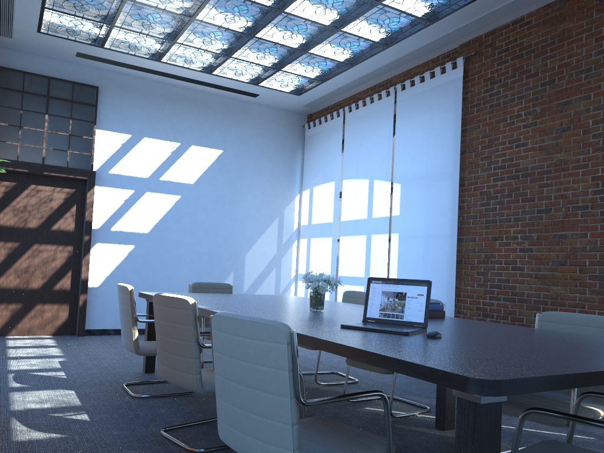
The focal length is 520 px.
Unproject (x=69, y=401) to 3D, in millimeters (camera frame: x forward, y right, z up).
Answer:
(4070, -1807, -1204)

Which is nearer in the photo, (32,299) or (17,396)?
(17,396)

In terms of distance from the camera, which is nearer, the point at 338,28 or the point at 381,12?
the point at 381,12

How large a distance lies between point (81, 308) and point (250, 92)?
4.74 metres

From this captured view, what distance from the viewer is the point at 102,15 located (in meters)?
6.19

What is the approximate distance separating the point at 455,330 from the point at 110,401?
274 centimetres

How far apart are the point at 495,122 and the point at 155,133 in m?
5.10

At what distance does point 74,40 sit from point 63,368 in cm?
432

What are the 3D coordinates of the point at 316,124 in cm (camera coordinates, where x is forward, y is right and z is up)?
(921, 25, 217)

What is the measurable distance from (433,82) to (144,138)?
443 centimetres

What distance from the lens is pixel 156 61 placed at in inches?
295

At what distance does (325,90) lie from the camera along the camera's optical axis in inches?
328

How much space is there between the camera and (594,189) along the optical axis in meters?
4.86

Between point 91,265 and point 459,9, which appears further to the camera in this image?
point 91,265

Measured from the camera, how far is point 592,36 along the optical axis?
4974 mm

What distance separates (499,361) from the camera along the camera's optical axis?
6.32ft

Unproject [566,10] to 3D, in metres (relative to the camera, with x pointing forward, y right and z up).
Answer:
(5.23, 2.65, 2.37)

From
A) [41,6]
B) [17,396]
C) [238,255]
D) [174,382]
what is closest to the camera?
[174,382]

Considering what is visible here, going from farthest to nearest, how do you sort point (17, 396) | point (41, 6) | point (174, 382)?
point (41, 6) → point (17, 396) → point (174, 382)

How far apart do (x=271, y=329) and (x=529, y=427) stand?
9.94 ft

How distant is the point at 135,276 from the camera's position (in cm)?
809

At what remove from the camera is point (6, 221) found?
7275 millimetres

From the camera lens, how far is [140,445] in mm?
3173
